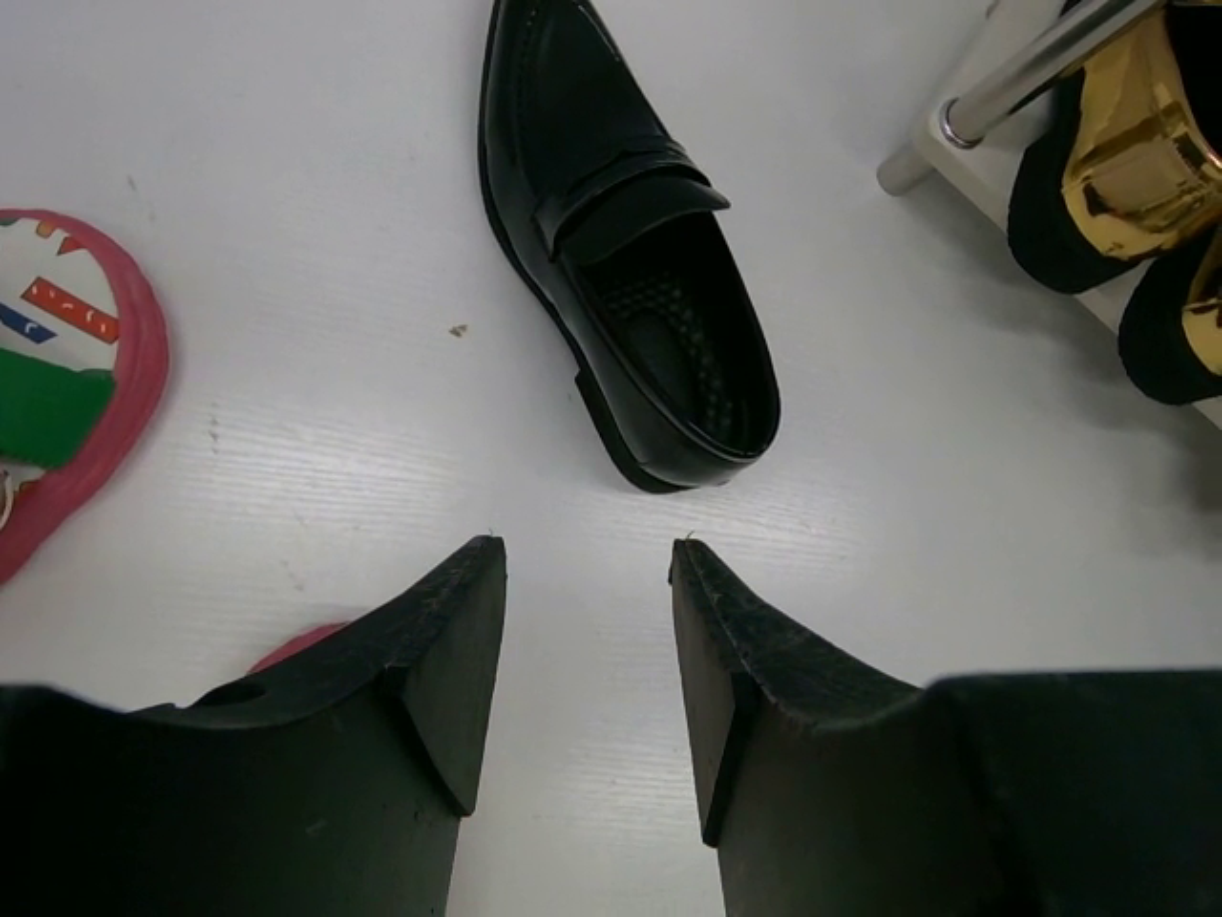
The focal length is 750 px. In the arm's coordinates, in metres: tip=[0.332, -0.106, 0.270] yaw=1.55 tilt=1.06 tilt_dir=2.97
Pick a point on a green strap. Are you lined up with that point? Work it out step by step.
Green strap: pixel (52, 405)
Spot straight below the gripper: (482, 569)
Gap right in the picture ≈ -0.187 m
Gap up in the picture ≈ 0.068 m
Picture right, in the arm's axes = (cos(yaw), sin(yaw)) = (cos(1.55), sin(1.55)) = (0.021, 1.000)
Picture up, in the arm's axes = (-sin(yaw), cos(yaw)) = (-1.000, 0.021)
Move = gap right × picture right + gap up × picture up = -0.187 × (0.021, 1.000) + 0.068 × (-1.000, 0.021) = (-0.072, -0.186) m
Goal = tip + move = (0.332, -0.106) + (-0.072, -0.186) = (0.260, -0.292) m
Length of the move = √((-0.072)² + (-0.186)²) = 0.199 m
Lined up (within 0.02 m)? 0.199 ≥ 0.02, so no
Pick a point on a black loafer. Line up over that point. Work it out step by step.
Black loafer: pixel (600, 205)
Spot straight below the gripper: (482, 569)
Gap right in the picture ≈ 0.044 m
Gap up in the picture ≈ 0.168 m
Picture right, in the arm's axes = (cos(yaw), sin(yaw)) = (cos(1.55), sin(1.55)) = (0.021, 1.000)
Picture up, in the arm's axes = (-sin(yaw), cos(yaw)) = (-1.000, 0.021)
Move = gap right × picture right + gap up × picture up = 0.044 × (0.021, 1.000) + 0.168 × (-1.000, 0.021) = (-0.167, 0.048) m
Goal = tip + move = (0.332, -0.106) + (-0.167, 0.048) = (0.165, -0.058) m
Length of the move = √((-0.167)² + 0.048²) = 0.174 m
Lined up to begin with (within 0.02 m)? 0.174 ≥ 0.02, so no
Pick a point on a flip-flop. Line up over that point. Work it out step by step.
Flip-flop: pixel (83, 325)
Spot straight below the gripper: (482, 569)
Gap right in the picture ≈ -0.183 m
Gap up in the picture ≈ 0.107 m
Picture right, in the arm's axes = (cos(yaw), sin(yaw)) = (cos(1.55), sin(1.55)) = (0.021, 1.000)
Picture up, in the arm's axes = (-sin(yaw), cos(yaw)) = (-1.000, 0.021)
Move = gap right × picture right + gap up × picture up = -0.183 × (0.021, 1.000) + 0.107 × (-1.000, 0.021) = (-0.111, -0.181) m
Goal = tip + move = (0.332, -0.106) + (-0.111, -0.181) = (0.221, -0.287) m
Length of the move = √((-0.111)² + (-0.181)²) = 0.212 m
Lined up to begin with (within 0.02 m)? 0.212 ≥ 0.02, so no
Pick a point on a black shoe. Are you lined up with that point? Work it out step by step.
Black shoe: pixel (1173, 316)
Spot straight below the gripper: (482, 569)
Gap right in the picture ≈ 0.364 m
Gap up in the picture ≈ 0.137 m
Picture right, in the arm's axes = (cos(yaw), sin(yaw)) = (cos(1.55), sin(1.55)) = (0.021, 1.000)
Picture up, in the arm's axes = (-sin(yaw), cos(yaw)) = (-1.000, 0.021)
Move = gap right × picture right + gap up × picture up = 0.364 × (0.021, 1.000) + 0.137 × (-1.000, 0.021) = (-0.129, 0.367) m
Goal = tip + move = (0.332, -0.106) + (-0.129, 0.367) = (0.203, 0.261) m
Length of the move = √((-0.129)² + 0.367²) = 0.389 m
Lined up (within 0.02 m)? 0.389 ≥ 0.02, so no
